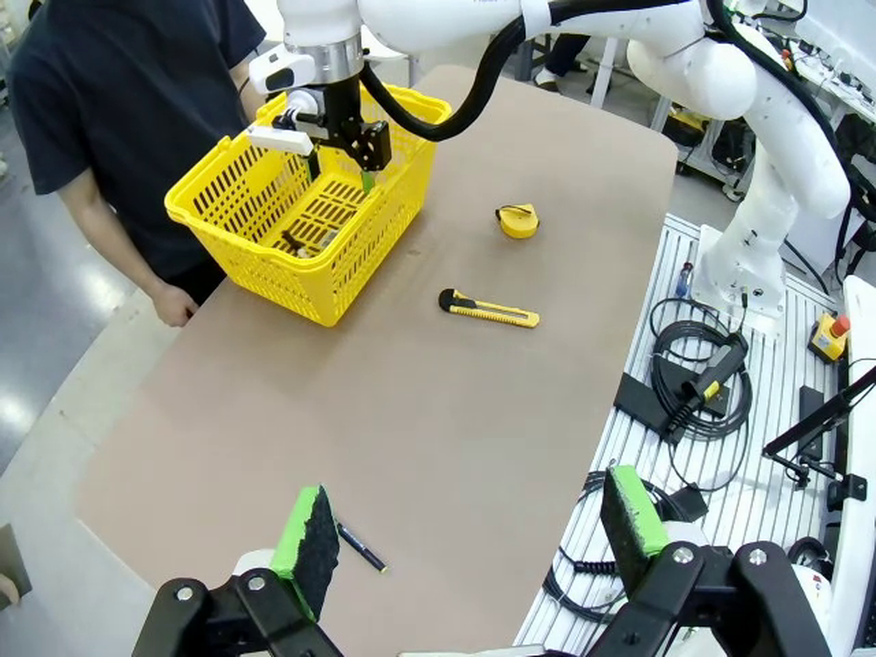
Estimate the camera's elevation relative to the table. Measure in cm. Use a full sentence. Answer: The camera is 58.5 cm above the table.
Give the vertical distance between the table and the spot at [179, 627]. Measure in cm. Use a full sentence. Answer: Measured up from the table, the spot at [179, 627] is at 49.0 cm.
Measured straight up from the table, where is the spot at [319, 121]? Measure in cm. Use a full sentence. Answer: The spot at [319, 121] is 26.5 cm above the table.
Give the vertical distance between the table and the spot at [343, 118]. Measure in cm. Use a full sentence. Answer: The spot at [343, 118] is 26.5 cm above the table.
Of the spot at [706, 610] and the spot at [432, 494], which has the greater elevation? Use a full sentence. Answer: Of the spot at [706, 610] and the spot at [432, 494], the spot at [706, 610] is higher.
